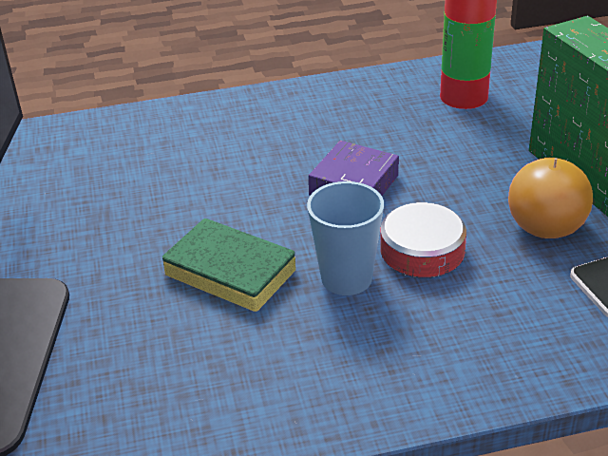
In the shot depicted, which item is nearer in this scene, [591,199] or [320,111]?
[591,199]

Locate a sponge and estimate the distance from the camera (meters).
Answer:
(230, 264), 0.951 meters

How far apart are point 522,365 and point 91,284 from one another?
424 millimetres

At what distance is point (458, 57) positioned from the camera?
1.164 meters

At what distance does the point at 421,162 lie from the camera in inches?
43.98

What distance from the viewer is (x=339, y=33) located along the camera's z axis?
10.703ft

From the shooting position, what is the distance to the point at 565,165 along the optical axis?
972 millimetres

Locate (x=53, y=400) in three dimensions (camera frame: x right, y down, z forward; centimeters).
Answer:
(-21.9, 15.1, 85.5)

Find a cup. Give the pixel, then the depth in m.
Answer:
(349,243), 0.896 m

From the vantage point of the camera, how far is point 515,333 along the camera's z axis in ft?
2.941

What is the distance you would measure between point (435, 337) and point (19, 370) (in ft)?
1.235

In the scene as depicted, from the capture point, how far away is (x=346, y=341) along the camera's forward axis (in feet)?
2.945

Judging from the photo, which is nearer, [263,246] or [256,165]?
[263,246]

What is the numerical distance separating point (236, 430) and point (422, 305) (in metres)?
0.225

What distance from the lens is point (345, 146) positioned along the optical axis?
109.9cm

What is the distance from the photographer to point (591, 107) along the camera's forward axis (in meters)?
0.995

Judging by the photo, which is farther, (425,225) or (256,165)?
(256,165)

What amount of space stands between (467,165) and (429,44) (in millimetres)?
2149

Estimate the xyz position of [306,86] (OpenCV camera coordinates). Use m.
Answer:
(0.003, -0.182, 1.262)
